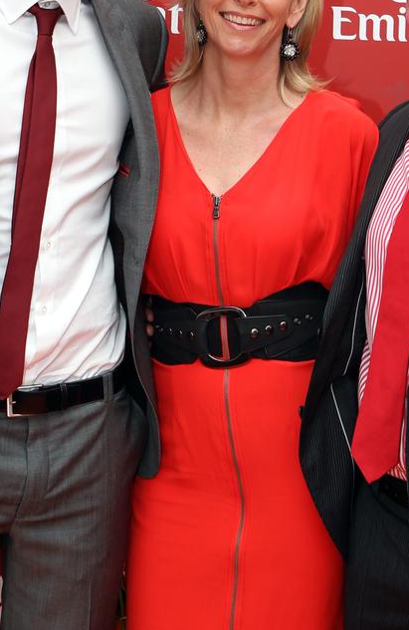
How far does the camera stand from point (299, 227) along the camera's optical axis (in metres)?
2.26

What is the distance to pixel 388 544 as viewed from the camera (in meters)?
2.07

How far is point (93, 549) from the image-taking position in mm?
2331

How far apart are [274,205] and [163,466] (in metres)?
0.65

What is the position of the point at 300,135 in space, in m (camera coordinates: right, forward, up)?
(0.22, 2.37, 0.41)

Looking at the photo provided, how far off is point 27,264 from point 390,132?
0.82m

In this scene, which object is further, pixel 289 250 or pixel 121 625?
pixel 121 625

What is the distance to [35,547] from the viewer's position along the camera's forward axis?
229 centimetres

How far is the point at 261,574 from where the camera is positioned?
2352mm

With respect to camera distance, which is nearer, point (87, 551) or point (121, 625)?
point (87, 551)

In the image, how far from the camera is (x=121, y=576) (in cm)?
246

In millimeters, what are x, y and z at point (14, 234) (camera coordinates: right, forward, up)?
(-387, 2127, 165)

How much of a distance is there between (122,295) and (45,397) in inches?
12.5

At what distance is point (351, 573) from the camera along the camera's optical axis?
216 centimetres

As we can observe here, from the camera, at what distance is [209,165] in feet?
7.74

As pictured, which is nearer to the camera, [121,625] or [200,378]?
[200,378]

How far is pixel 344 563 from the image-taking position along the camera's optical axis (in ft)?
7.75

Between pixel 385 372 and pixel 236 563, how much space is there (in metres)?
0.65

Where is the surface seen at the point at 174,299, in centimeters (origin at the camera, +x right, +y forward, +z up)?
(-7, 234, 4)

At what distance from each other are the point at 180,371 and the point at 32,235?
1.50 feet

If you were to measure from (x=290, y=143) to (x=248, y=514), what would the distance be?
2.75 ft
